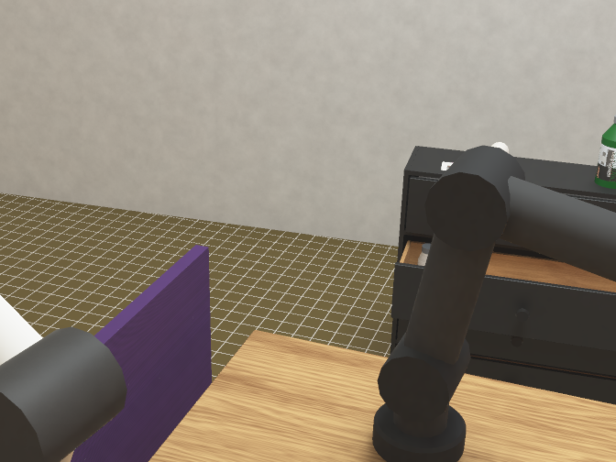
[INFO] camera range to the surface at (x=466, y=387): 116.9 cm.
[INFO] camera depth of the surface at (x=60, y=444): 51.7 cm.
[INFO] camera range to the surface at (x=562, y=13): 278.6 cm.
